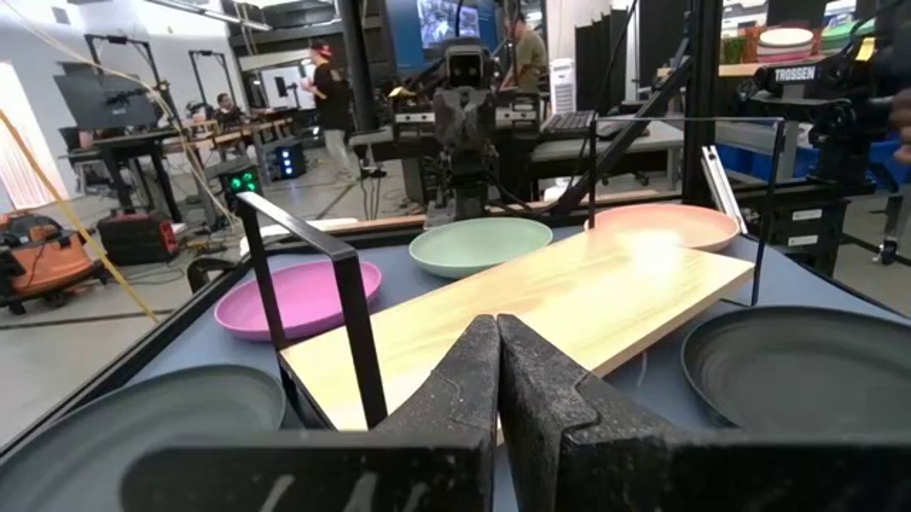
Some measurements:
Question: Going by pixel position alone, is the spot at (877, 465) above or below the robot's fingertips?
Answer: below

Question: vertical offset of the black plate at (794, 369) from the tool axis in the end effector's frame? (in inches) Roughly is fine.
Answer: 6 inches down

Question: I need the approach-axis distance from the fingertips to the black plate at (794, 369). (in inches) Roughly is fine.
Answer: 8 inches

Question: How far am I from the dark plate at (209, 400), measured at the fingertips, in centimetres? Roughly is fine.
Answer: 38 centimetres

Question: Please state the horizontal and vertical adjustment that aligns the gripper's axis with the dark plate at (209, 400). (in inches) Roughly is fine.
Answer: 9 inches left, then 8 inches down

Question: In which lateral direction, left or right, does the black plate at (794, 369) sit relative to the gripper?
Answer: right

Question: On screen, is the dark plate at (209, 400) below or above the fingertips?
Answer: below

